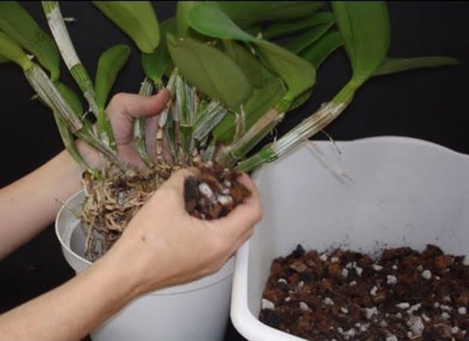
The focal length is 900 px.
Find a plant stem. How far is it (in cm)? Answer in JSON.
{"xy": [302, 129], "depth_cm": 99.3}
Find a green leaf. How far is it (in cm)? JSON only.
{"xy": [412, 64], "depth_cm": 97.0}
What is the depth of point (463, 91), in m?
1.180
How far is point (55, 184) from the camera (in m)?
1.123
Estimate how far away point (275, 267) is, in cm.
121.0
